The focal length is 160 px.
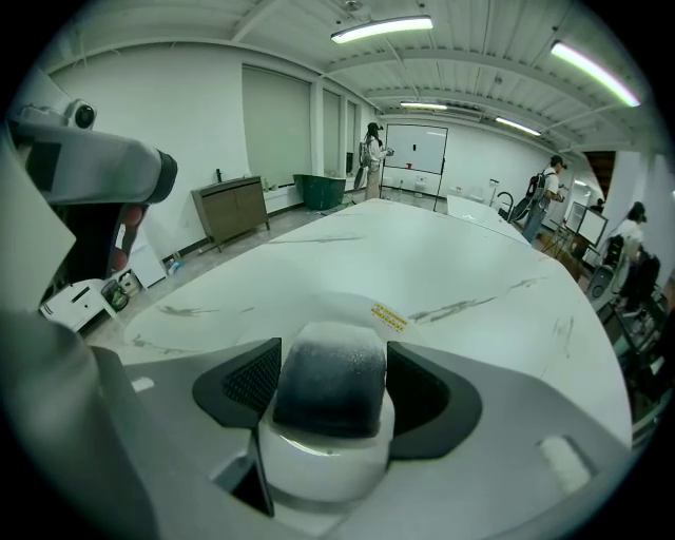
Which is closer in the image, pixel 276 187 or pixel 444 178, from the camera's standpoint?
pixel 276 187

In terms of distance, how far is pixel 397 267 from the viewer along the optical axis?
0.22 metres

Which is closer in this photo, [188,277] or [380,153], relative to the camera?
[188,277]

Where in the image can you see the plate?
(348, 303)

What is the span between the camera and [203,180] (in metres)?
1.51

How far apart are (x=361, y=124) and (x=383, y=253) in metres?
4.54

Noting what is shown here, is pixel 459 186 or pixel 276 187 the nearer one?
pixel 276 187

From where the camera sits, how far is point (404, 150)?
2.48 metres

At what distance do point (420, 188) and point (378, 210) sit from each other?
14.976ft

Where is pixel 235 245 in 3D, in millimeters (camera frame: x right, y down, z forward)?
(-1288, -266, 1825)

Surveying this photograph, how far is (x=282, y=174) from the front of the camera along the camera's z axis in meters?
2.57

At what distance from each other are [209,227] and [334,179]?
2.06m

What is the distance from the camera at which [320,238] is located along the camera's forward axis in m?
0.28

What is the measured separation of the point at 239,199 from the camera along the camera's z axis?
1653 millimetres

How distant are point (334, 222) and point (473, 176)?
488.4 cm

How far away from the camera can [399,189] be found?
14.079ft

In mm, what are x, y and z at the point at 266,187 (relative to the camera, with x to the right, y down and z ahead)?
(-1178, -1318, 2378)

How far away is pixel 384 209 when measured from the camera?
1.366 feet
